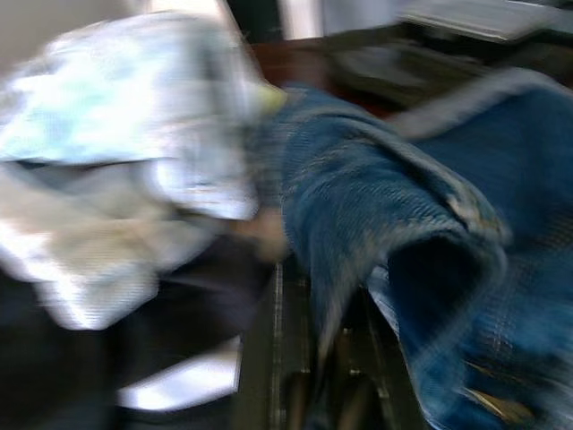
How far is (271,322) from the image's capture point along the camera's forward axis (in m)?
0.069

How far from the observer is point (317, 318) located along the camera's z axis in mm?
71

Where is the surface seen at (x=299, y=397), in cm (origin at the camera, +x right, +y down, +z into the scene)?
(0.1, 3.1, 6.3)

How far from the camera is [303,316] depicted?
71 millimetres

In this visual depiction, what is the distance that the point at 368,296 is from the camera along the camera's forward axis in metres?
0.073

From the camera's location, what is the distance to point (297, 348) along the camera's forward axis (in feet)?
0.220

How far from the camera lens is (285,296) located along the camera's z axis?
0.237ft

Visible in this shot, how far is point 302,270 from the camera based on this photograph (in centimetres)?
7.6

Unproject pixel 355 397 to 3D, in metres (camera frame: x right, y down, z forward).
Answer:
(0.011, 0.032, 0.064)

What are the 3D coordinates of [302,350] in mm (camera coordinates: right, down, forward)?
(2, 25, 67)

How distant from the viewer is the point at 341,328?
2.79 inches

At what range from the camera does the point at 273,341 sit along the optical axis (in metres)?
0.067
